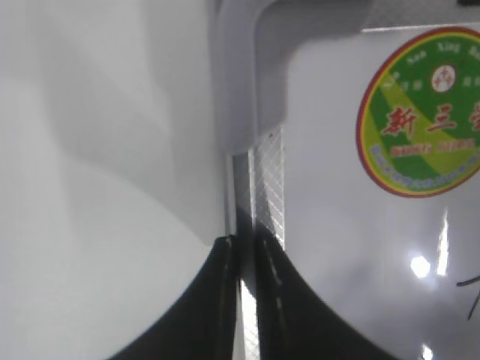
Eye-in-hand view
Query: How would the gripper need to translate, in its own coordinates, for its tips to touch the short black stroke located at (x=469, y=283) in cm?
Result: right: 9.0; down: 2.2; forward: 2.5
Query: I'm trying to aim at the frame strip located at (x=270, y=172) — tell me the sideways and up/down shift. Report lengths in cm.
Result: right: 0.7; up: 3.2
Query: In the direction the gripper is pointing, how far off is the frame strip located at (x=270, y=172) in cm? Leave out the unit.
Result: 1.1
